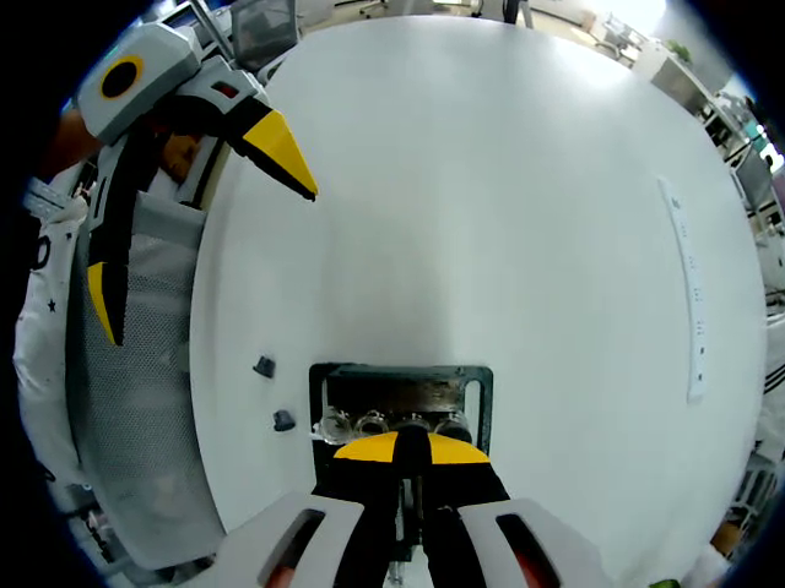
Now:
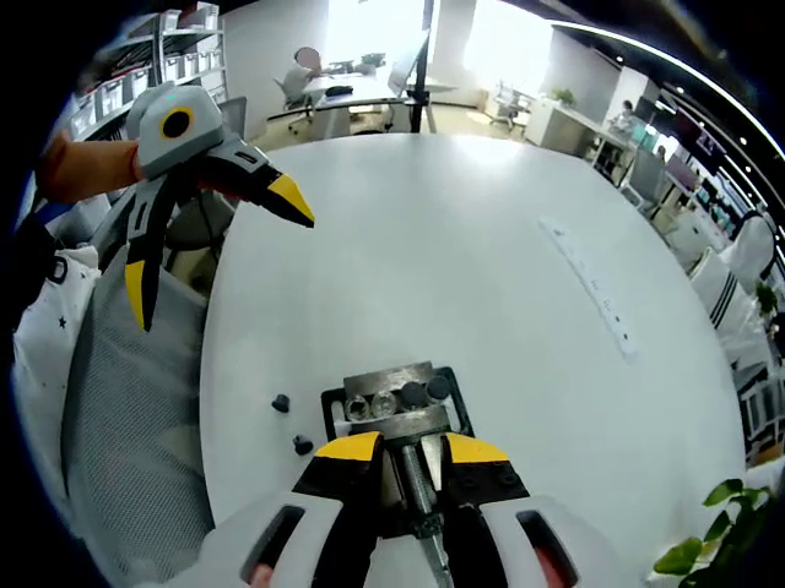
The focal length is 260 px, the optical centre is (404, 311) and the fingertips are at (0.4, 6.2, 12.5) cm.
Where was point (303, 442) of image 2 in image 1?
[287, 422]
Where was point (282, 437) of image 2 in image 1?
[264, 408]
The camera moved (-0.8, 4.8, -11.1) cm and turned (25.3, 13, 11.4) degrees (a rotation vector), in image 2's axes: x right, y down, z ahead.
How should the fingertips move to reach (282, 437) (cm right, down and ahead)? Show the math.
In image 1: (264, 408)
Lens distortion: significant, but it mostly cancels in the depth
Corrected for the turn = (264, 408) rotated by (-25.3, -13, -11.4) degrees = (141, 684)
Parallax in y = 684 - 437 = 247 px
Pixels from centre = 684 - 311 = 373 px
Depth = (focal length · move down - pixels from centre · move ahead) / parallax = (260 · 4.8 - 373 · (-11.1)) / 247 = (1248 - (-4140.3)) / 247 = 5388.3 / 247 = 21.8 cm
Right of the camera ≈ -12.2 cm
Down from the camera ≈ 12.7 cm
Offset = (right, down, depth) - fingertips = (-12.2, 12.7, 21.8) - (0.4, 6.2, 12.5) = (-12.6, 6.5, 9.3) cm
Between the fingers? no
